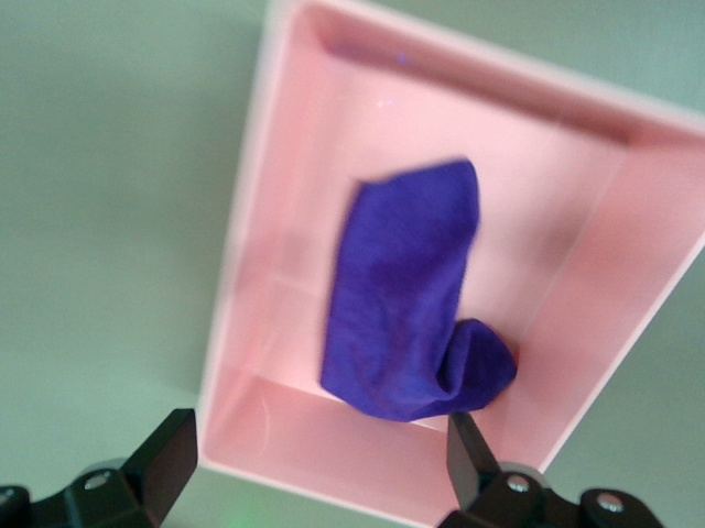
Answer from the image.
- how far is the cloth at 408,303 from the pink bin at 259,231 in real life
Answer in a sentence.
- The segment joining the pink bin at 259,231 and the cloth at 408,303 has a length of 12.6 centimeters.
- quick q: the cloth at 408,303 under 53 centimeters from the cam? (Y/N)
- Y
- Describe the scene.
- A pink rectangular bin sits at an angle on a plain pale green surface, with a bluish-purple cloth lying inside it. Two black gripper fingers reach in from the bottom of the view, and the right one overlaps the bin near the cloth.
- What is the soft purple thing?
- It looks like a folded piece of cloth.
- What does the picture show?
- It shows a purple cloth in a pink bin on a pale green surface, seen from above with black gripper fingers at the bottom edge.
